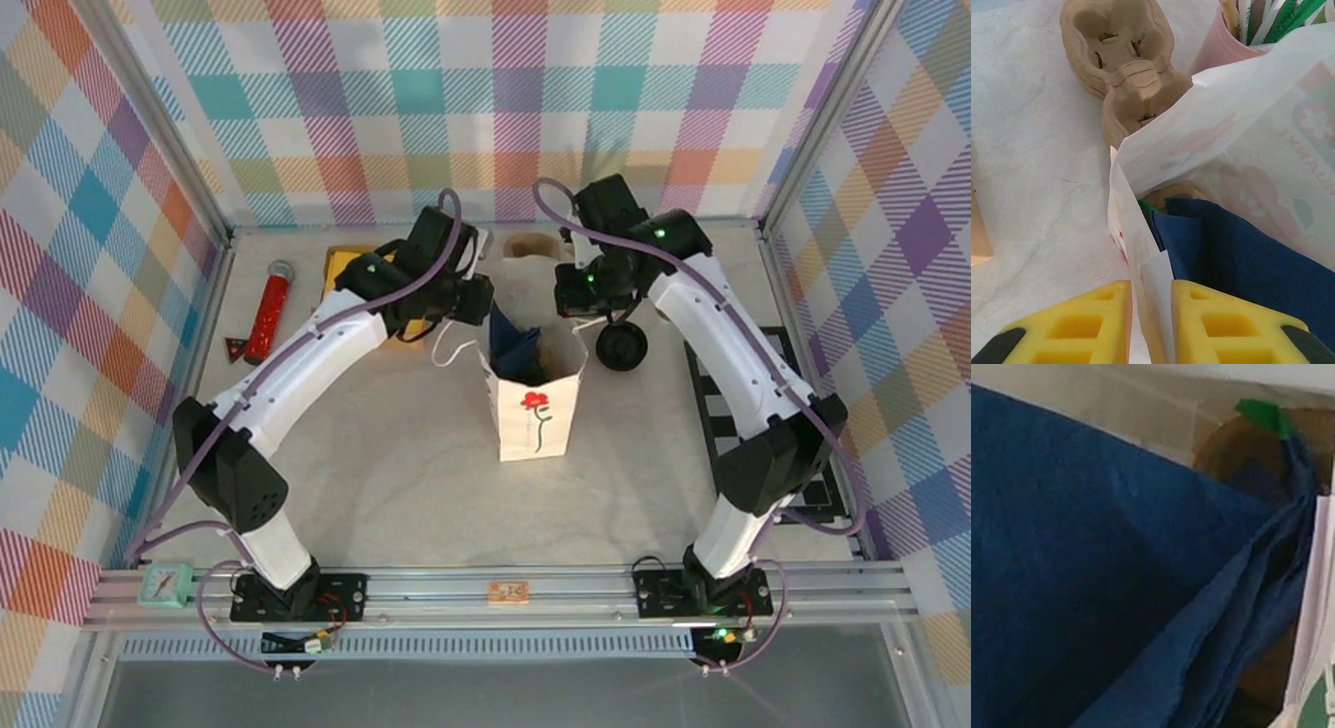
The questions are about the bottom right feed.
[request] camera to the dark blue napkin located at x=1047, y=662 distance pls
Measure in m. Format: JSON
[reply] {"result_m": 0.199}
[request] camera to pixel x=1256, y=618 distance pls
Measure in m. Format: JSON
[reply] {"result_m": 0.184}
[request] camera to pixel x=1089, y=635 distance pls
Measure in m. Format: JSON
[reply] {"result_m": 0.207}
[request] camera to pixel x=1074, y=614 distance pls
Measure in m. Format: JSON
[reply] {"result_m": 0.203}
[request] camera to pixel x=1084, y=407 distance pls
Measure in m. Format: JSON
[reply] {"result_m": 0.222}
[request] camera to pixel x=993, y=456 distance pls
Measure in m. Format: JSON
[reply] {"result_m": 0.181}
